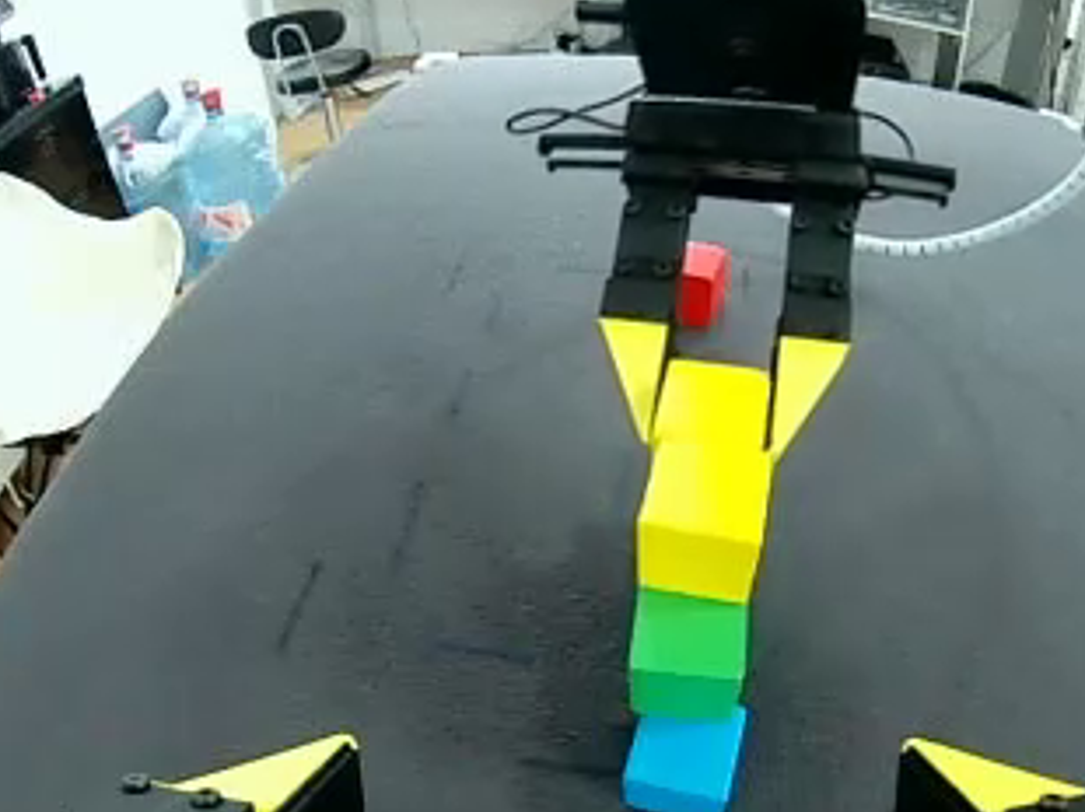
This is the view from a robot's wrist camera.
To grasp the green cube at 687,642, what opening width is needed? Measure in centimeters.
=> 3.0
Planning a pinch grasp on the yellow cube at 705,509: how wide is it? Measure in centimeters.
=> 3.0
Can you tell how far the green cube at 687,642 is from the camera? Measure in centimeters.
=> 19.0
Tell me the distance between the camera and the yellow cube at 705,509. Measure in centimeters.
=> 18.4
